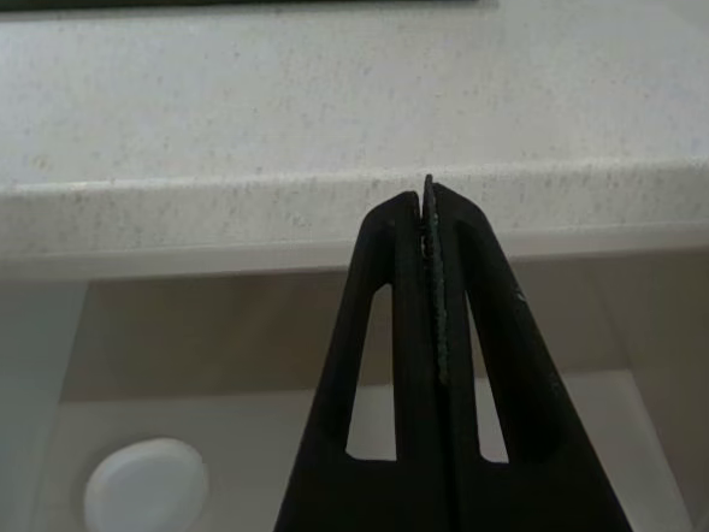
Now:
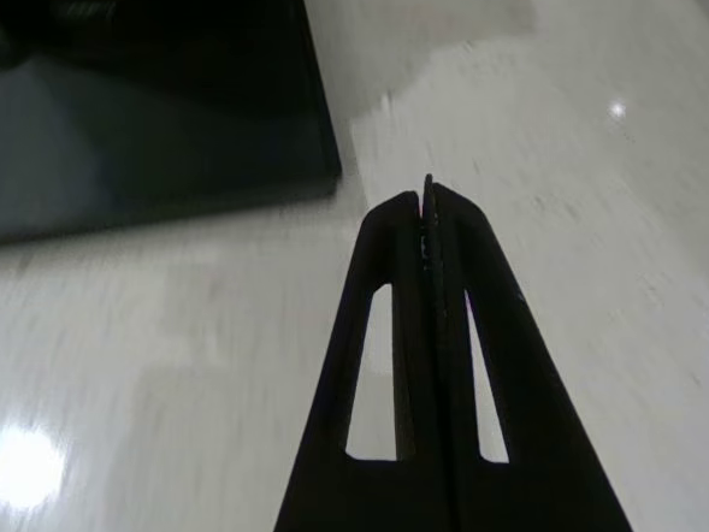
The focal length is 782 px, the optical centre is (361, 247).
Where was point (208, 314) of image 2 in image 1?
[396, 38]
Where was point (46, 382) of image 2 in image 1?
[294, 55]
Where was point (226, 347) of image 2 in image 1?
[408, 51]
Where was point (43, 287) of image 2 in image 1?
[291, 21]
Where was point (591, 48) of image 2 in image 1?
out of view
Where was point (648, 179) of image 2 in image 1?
[687, 9]
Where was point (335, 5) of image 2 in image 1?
out of view
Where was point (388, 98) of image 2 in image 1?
out of view
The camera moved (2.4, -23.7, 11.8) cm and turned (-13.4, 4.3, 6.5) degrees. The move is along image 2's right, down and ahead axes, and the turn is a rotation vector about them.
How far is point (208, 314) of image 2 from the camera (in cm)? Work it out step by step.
Same point in image 1: (396, 38)
Lens distortion: small
Without the rotation = (396, 38) rotated by (13.4, -4.3, -6.5) degrees = (300, -175)
Shift in y = -175 - 314 = -489 px
Pixels from centre = -175 - 247 = -422 px
Depth = (focal length * move down - pixels from centre * move ahead) / shift = (782 * (-23.7) - (-422) * 11.8) / (-489) = (-18533.4 - (-4979.6)) / (-489) = -13553.8 / (-489) = 27.7 cm
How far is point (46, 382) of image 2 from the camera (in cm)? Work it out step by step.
Same point in image 1: (294, 55)
Lens distortion: small
Without the rotation = (294, 55) rotated by (13.4, -4.3, -6.5) degrees = (191, -144)
Shift in y = -144 - 382 = -526 px
Pixels from centre = -144 - 247 = -391 px
Depth = (focal length * move down - pixels from centre * move ahead) / shift = (782 * (-23.7) - (-391) * 11.8) / (-526) = (-18533.4 - (-4613.8)) / (-526) = -13919.6 / (-526) = 26.5 cm
